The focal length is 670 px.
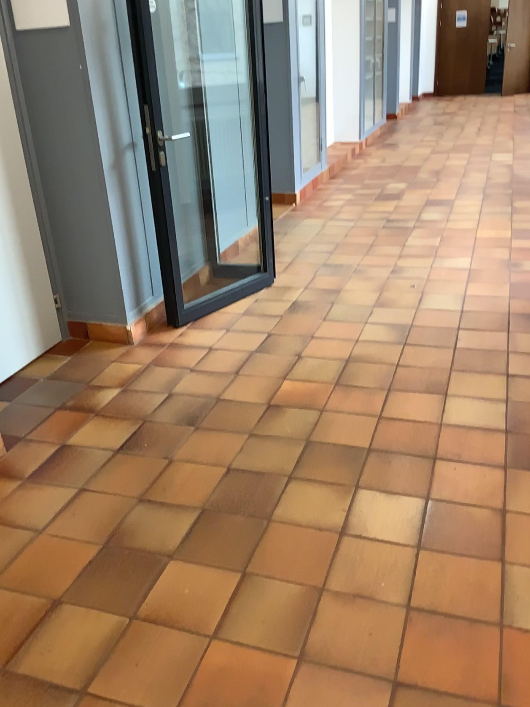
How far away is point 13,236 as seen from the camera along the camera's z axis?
332 cm

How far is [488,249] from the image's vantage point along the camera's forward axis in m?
4.92

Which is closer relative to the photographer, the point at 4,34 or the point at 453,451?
the point at 453,451

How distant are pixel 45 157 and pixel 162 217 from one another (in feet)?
2.17

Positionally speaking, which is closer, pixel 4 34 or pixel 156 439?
pixel 156 439

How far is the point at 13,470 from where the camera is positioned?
2651mm

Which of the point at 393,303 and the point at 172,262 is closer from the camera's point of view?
the point at 172,262

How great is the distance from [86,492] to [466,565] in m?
1.36

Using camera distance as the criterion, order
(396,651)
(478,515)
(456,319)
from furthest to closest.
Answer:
(456,319)
(478,515)
(396,651)

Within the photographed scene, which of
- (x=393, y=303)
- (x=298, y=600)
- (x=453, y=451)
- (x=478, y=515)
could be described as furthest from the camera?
(x=393, y=303)

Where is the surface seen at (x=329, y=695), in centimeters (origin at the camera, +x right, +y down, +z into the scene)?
(16, 85, 168)

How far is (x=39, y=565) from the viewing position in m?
2.15

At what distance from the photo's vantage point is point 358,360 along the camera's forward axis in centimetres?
342

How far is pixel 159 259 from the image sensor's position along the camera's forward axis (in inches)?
146

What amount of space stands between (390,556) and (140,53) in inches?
111

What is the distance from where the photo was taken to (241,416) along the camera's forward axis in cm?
297

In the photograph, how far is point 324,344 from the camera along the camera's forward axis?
3625 mm

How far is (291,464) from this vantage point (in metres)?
2.61

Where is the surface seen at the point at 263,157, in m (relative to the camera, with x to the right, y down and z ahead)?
(-0.01, -1.27, 4.34)

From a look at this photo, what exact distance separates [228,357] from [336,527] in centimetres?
146

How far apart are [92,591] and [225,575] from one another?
0.40 meters

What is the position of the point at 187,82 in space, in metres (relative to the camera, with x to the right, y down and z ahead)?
(-0.47, -1.65, 4.06)

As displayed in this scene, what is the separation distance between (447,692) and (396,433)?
4.01 feet
